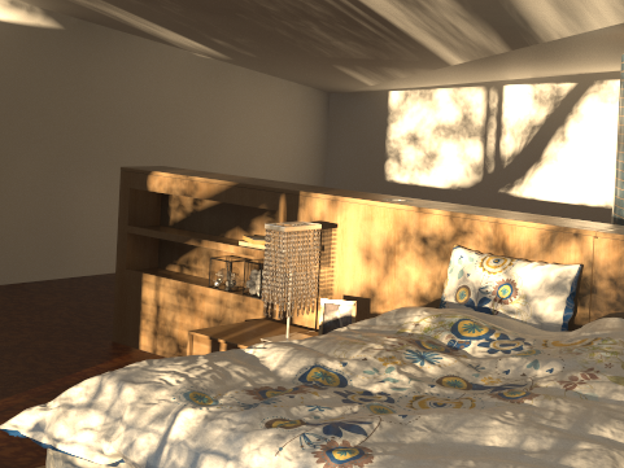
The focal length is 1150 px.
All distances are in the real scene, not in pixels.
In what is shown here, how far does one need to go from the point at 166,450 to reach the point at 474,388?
1.04m

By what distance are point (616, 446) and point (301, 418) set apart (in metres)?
0.82

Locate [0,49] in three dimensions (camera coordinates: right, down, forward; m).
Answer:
(-2.10, -1.24, 7.68)

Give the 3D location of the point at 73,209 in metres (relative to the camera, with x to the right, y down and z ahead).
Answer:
(-1.72, -0.18, 8.31)

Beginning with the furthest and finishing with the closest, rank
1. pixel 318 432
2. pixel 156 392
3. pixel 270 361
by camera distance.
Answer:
1. pixel 270 361
2. pixel 156 392
3. pixel 318 432

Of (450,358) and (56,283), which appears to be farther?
(56,283)

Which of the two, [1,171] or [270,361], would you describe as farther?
[1,171]

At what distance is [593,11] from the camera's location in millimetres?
5319

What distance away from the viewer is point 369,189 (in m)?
10.0

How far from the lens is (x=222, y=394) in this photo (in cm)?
333

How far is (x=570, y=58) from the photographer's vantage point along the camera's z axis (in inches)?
288

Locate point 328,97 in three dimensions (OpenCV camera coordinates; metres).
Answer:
(0.15, -1.22, 10.24)

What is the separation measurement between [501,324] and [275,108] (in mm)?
5657

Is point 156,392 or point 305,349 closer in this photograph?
point 156,392

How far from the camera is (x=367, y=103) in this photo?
9969mm

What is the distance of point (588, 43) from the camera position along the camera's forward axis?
252 inches

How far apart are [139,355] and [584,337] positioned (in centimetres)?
284

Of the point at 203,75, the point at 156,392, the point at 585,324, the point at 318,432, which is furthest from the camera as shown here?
the point at 203,75

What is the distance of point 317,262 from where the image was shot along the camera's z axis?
5.41m

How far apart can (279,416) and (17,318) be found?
4169mm

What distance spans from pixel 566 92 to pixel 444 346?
5122 millimetres

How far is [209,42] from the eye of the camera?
27.1 feet

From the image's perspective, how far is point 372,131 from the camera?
9.95 metres
